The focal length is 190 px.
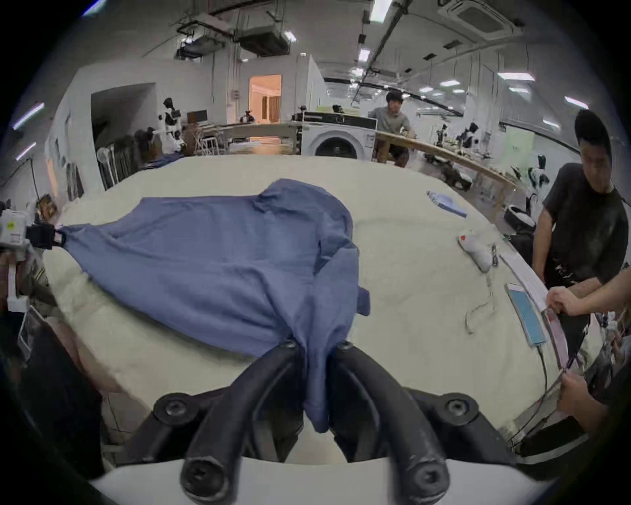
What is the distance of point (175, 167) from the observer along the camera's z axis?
778mm

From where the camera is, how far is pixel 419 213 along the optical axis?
0.470 m

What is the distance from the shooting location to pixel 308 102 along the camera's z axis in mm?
4881

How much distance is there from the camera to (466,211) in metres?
0.559

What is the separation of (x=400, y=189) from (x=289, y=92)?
630.0 centimetres

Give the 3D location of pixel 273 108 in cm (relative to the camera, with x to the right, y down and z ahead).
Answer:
(-139.4, -477.6, 492.4)

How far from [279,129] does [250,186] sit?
4.083ft

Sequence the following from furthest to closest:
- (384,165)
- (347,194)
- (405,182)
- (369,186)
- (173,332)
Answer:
(384,165)
(405,182)
(369,186)
(347,194)
(173,332)

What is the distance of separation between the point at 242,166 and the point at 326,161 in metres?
0.408

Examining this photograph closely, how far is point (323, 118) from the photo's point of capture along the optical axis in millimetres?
1207

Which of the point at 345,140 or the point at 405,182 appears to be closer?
the point at 405,182

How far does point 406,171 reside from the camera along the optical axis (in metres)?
0.918

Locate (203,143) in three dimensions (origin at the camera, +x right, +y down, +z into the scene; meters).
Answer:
(-2.721, -2.654, 3.510)

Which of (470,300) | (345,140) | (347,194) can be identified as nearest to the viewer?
(470,300)

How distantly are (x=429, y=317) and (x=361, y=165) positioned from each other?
0.831 m

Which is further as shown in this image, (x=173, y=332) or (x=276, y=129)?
(x=276, y=129)

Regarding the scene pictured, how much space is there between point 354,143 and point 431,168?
503.2 cm

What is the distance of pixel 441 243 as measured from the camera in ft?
1.190

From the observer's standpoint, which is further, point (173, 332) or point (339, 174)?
point (339, 174)

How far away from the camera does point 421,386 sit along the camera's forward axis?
0.147 meters

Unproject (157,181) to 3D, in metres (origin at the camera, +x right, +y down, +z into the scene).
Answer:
(-0.712, -0.319, 0.604)

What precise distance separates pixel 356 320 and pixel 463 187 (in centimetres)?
452.0

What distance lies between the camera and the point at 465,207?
0.605 m
